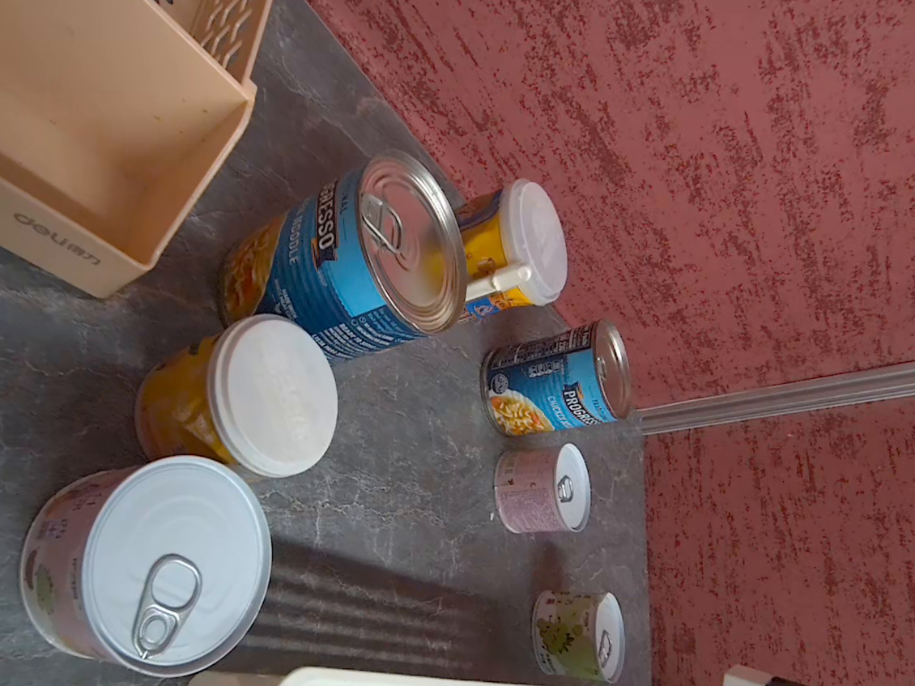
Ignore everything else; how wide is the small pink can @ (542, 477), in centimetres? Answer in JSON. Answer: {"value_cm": 9.1}
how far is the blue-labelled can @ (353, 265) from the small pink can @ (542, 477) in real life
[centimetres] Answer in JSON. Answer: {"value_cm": 30.2}
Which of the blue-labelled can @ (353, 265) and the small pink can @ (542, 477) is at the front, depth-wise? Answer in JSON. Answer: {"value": "blue-labelled can"}
